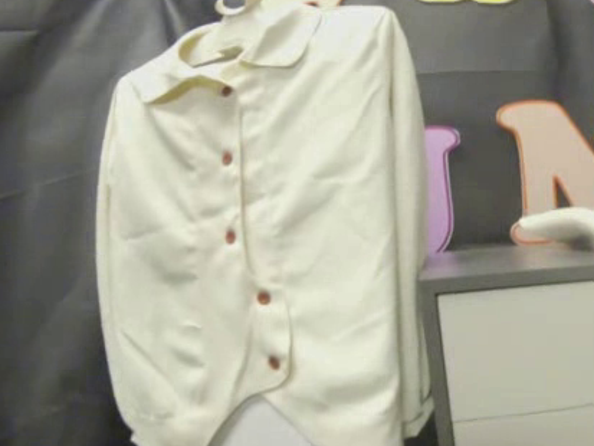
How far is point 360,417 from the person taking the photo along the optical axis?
1.408 ft

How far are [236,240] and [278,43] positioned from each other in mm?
279

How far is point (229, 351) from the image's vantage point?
0.499 metres

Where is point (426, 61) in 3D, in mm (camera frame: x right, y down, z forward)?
(215, -376, 860)

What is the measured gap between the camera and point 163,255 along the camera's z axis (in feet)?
1.831

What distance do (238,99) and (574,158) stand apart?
0.607 m

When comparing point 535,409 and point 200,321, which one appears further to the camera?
point 200,321

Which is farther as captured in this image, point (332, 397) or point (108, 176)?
point (108, 176)

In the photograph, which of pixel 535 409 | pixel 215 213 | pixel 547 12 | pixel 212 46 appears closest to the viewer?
pixel 535 409

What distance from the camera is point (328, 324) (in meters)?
0.463

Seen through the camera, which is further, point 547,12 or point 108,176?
point 547,12

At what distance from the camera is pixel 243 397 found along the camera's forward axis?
48.5cm

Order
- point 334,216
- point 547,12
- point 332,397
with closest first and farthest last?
1. point 332,397
2. point 334,216
3. point 547,12

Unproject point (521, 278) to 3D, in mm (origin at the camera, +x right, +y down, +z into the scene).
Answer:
(200, 52, 387)

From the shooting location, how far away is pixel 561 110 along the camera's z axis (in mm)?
778

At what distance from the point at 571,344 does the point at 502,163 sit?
52.1 cm

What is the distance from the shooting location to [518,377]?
1.259 ft

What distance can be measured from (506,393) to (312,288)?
0.230 m

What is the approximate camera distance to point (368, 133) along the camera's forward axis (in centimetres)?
49.8

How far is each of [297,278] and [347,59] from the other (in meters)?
0.289

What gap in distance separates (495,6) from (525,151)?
0.386m

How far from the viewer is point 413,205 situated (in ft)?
1.639

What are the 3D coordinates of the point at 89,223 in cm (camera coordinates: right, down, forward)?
(-37.0, -2.7, 78.0)
